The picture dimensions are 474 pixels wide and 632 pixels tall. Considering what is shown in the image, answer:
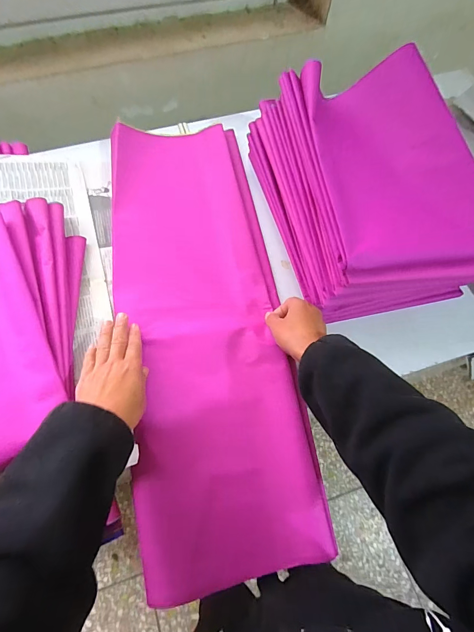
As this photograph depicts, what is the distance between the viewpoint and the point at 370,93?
0.506m

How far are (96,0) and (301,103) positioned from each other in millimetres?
412

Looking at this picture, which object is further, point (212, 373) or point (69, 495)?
point (212, 373)

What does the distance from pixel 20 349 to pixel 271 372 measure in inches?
12.98

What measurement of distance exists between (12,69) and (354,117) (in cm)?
55.7

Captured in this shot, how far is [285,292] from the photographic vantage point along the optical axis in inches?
21.04

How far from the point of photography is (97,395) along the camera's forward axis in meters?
0.363

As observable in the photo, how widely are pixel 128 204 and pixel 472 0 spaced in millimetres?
783

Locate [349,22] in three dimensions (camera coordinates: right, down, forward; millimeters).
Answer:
(214, -557, 637)

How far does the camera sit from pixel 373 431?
313 millimetres

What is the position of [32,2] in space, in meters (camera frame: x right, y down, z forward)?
(-0.326, -0.499, 0.534)

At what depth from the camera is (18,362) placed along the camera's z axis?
41.7 cm

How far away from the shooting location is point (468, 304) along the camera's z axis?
548 millimetres

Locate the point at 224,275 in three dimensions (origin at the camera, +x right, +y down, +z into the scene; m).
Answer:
(-0.019, -0.065, 0.538)

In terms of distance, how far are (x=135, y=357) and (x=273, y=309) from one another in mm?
218

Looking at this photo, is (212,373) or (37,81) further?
(37,81)

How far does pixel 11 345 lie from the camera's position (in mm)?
424

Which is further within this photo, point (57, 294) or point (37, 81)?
point (37, 81)

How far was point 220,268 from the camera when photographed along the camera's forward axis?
541 mm

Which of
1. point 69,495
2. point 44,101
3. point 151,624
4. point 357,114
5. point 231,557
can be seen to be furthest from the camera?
point 151,624

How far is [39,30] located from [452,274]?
2.539 feet

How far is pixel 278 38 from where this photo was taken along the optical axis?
61.5 centimetres

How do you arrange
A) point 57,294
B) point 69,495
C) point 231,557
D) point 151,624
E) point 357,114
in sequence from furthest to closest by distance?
1. point 151,624
2. point 357,114
3. point 57,294
4. point 231,557
5. point 69,495
